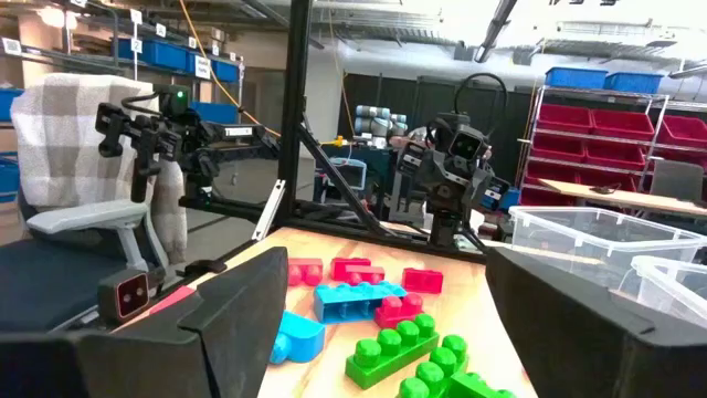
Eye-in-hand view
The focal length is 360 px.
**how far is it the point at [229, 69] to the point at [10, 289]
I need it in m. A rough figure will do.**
4.1

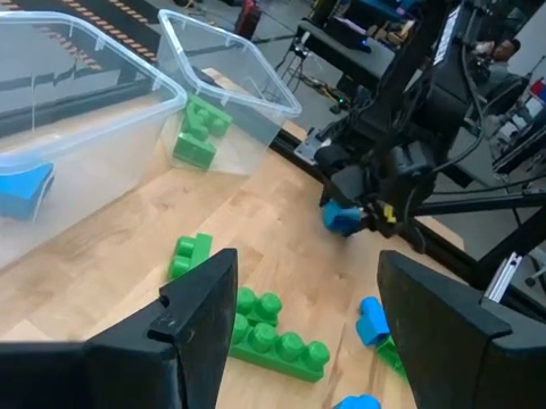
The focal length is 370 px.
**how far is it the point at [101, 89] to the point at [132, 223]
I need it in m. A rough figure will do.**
0.2

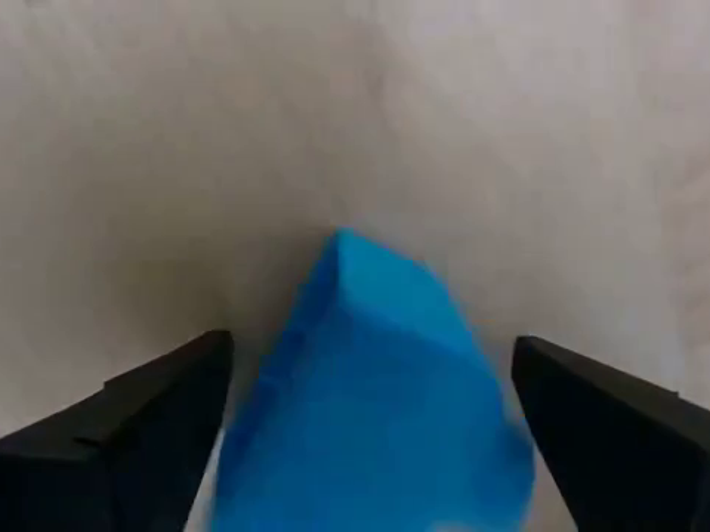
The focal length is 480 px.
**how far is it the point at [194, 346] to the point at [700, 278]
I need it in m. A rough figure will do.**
0.1

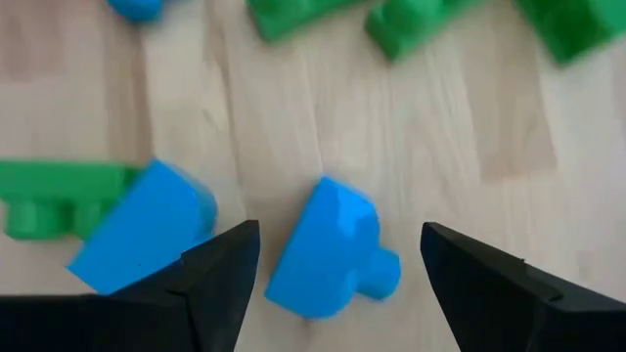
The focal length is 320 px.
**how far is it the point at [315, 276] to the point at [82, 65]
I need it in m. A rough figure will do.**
0.2

